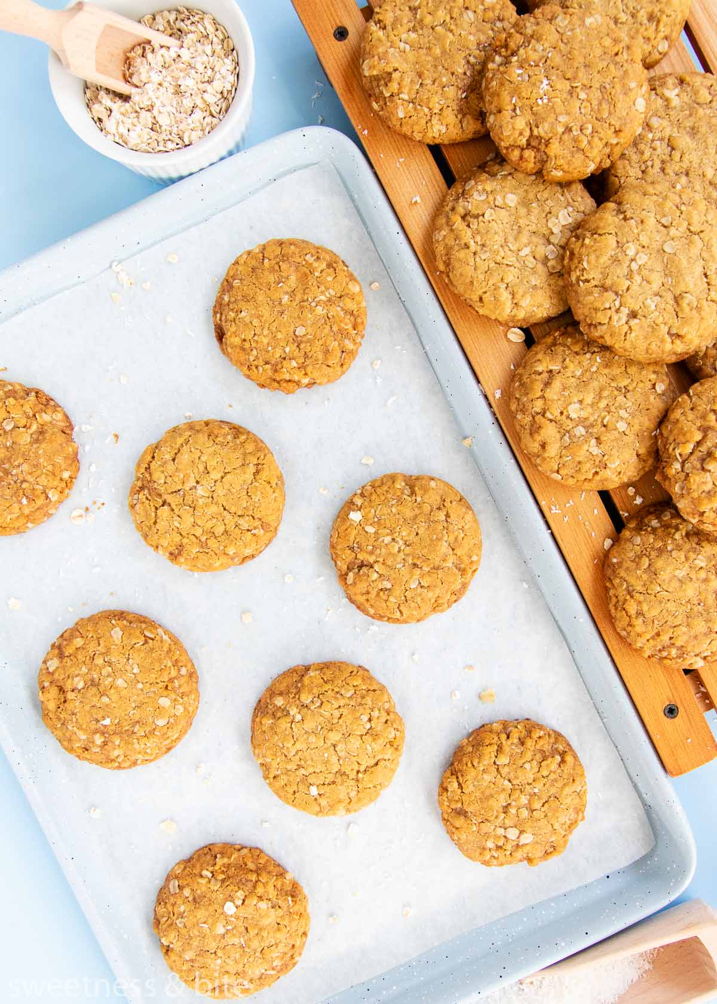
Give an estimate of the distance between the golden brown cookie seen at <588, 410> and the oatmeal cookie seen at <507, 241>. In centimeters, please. 7.8 cm
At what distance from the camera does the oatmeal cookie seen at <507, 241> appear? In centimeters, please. 45.9 cm
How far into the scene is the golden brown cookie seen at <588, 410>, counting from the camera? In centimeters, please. 46.3 cm
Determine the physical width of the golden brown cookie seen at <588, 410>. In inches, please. 2.8 in
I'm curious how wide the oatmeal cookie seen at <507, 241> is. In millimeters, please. 66 mm
